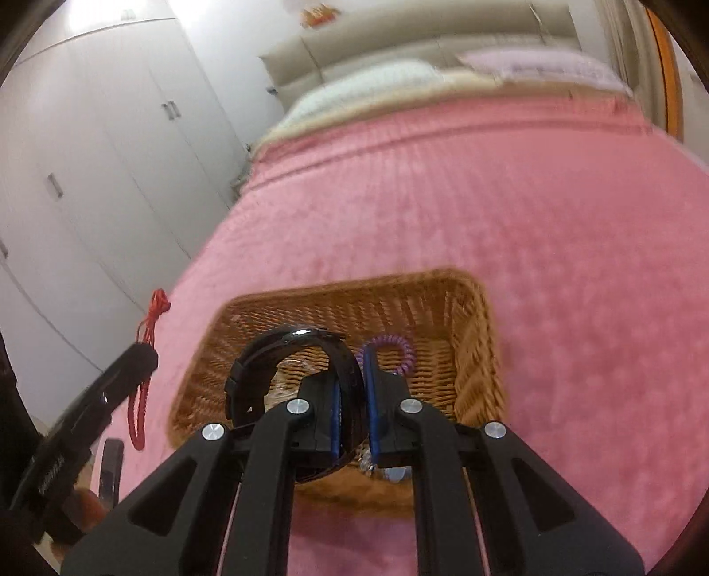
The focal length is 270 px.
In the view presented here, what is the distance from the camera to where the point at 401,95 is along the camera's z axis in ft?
2.515

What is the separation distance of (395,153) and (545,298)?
21.73 inches

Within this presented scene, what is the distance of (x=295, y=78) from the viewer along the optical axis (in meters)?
1.181

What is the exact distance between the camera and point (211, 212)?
142.0cm

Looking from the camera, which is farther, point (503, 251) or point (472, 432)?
point (503, 251)

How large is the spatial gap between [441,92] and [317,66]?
32.89 inches

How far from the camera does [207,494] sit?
0.042m

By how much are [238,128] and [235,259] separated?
1633mm

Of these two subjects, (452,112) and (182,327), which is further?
(452,112)

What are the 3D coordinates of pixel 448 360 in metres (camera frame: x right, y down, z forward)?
(0.082, 0.063, 0.220)

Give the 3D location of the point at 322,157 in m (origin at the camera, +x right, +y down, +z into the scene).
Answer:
(-0.098, -0.415, 0.795)

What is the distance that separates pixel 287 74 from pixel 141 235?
1.162m

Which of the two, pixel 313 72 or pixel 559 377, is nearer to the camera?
pixel 559 377

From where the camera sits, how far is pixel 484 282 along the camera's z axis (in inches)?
10.63

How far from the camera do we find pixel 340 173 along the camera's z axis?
0.650m

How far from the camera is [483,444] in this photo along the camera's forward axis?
0.060 m

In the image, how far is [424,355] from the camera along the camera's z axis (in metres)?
0.232

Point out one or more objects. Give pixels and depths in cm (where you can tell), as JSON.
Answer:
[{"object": "basket", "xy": [469, 310], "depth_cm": 19.9}, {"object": "purple coil bracelet", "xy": [394, 344]}, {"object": "black wristwatch", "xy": [283, 344], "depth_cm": 10.5}, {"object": "red cord", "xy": [148, 319]}]
